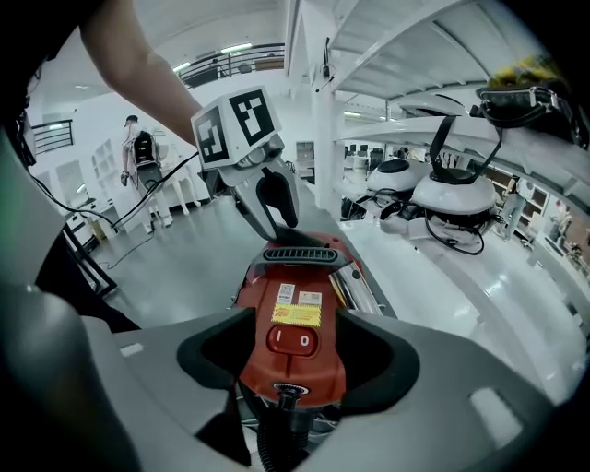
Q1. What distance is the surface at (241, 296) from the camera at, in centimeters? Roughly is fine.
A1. The depth is 20 cm.

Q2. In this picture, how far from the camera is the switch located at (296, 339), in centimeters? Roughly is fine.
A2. Close to 13 cm.

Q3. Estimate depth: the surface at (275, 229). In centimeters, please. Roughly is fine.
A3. The camera is 20 cm from the surface at (275, 229).

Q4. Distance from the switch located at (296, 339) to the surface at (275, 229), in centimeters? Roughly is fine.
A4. It comes to 15 cm.

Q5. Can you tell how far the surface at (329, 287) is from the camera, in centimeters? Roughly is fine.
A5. That's 19 cm.

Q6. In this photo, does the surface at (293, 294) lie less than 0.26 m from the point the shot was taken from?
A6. Yes.

